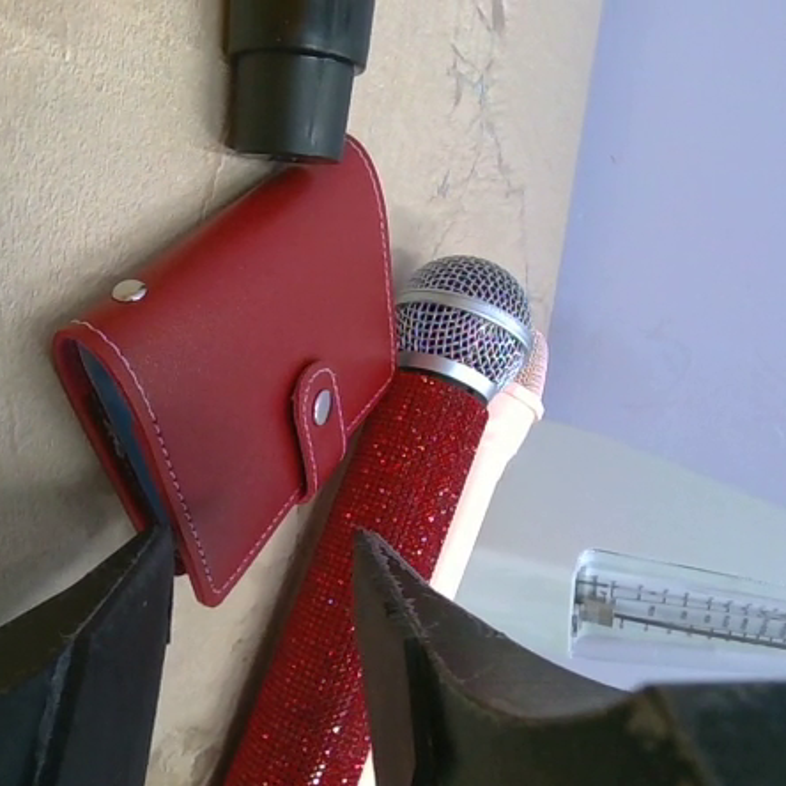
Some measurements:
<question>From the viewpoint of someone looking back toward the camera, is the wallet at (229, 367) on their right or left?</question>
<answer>Right</answer>
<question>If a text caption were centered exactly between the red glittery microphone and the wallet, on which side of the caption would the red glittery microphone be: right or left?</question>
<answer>Right</answer>
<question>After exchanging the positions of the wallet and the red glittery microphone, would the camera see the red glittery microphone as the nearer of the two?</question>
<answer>Yes</answer>
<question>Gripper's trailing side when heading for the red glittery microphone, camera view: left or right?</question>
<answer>Left</answer>
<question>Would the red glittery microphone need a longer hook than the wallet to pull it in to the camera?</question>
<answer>Yes</answer>
